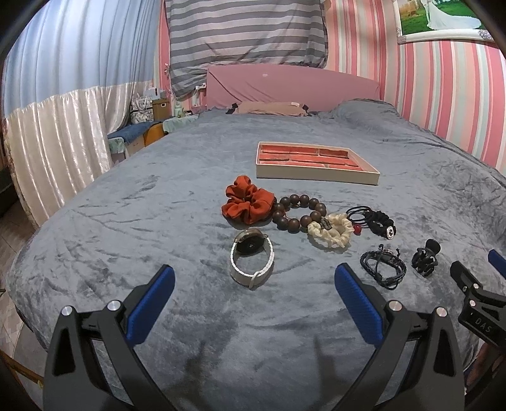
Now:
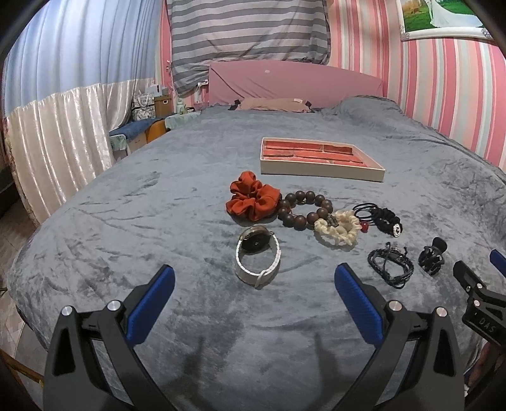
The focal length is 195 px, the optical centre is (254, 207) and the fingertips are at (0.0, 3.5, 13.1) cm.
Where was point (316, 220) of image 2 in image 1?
[309, 223]
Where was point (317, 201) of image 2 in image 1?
[310, 204]
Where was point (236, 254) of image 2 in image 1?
[231, 256]
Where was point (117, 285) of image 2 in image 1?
[116, 286]
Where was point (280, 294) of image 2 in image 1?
[273, 295]
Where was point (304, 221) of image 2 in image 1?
[297, 224]
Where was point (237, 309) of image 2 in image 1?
[232, 308]
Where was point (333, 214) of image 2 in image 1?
[326, 217]
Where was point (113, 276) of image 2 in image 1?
[112, 277]
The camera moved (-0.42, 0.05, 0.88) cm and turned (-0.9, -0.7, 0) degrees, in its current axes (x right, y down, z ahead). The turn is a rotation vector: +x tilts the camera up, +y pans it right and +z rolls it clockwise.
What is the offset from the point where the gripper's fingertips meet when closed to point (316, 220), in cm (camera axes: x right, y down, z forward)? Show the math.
Match in image 1: (309, 223)
Lens distortion: small
Corrected for the turn = (309, 223) rotated by (0.9, 0.7, 0) degrees = (312, 220)
Parallax in x = 312 - 316 = -4 px, too small to triangulate
Estimated depth ≈ 28.4 cm
Right of the camera ≈ 9.4 cm
Down from the camera ≈ 2.0 cm
From the fingertips = (right, down, depth) - fingertips = (9.4, 2.0, 28.4) - (0.0, 3.5, 13.1) = (9.4, -1.5, 15.3) cm
Between the fingers? no
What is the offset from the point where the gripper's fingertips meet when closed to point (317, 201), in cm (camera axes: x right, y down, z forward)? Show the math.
Match in image 1: (310, 204)
Lens distortion: small
Corrected for the turn = (310, 204) rotated by (0.9, 0.7, 0) degrees = (313, 201)
Parallax in x = 313 - 317 = -4 px, too small to triangulate
Estimated depth ≈ 34.1 cm
Right of the camera ≈ 11.4 cm
Down from the camera ≈ -1.1 cm
From the fingertips = (right, down, depth) - fingertips = (11.4, -1.1, 34.1) - (0.0, 3.5, 13.1) = (11.4, -4.6, 21.0) cm
Between the fingers? no
